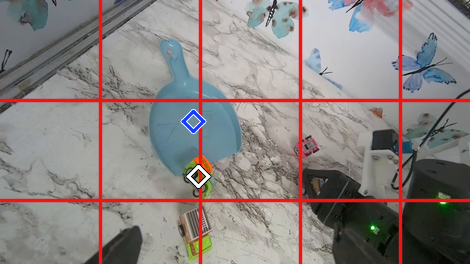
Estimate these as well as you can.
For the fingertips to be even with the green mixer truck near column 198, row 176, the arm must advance 5.7 inches.
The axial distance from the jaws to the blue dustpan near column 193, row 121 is 9.1 inches.
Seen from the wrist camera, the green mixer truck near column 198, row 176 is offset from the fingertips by 1.9 inches left.
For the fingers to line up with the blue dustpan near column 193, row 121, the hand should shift 2.6 inches left.
